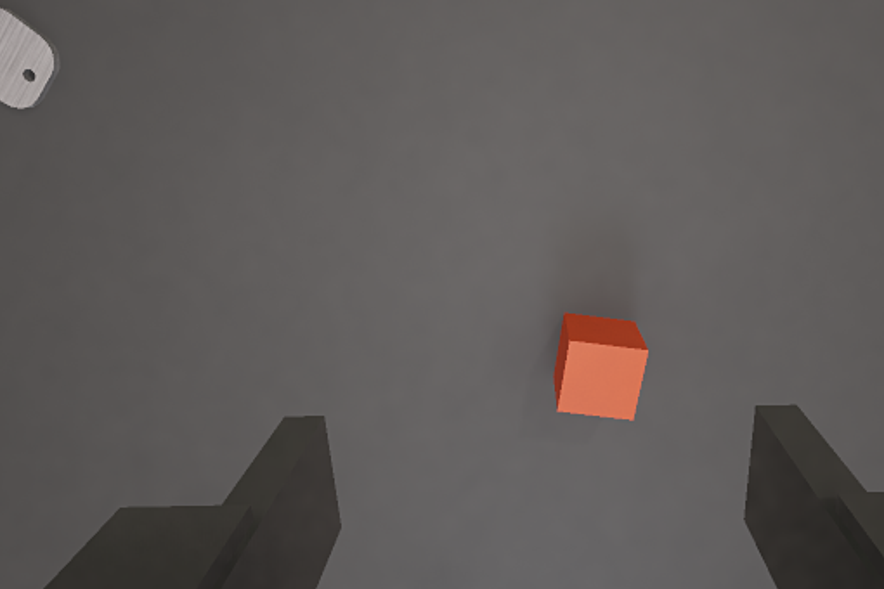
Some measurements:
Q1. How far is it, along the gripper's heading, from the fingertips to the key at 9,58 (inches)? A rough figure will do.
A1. 5 inches ahead.

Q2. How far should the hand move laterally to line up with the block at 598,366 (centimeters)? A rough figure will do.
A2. Should be 2 centimeters right.

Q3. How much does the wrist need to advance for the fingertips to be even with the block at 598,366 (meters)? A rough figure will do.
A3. 0.10 meters in the pointing direction.

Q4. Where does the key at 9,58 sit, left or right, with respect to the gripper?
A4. Going by the photo, left.

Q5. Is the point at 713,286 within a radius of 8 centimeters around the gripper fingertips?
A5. no

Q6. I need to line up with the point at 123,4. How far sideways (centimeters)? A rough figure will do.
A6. Looks like 13 centimeters left.

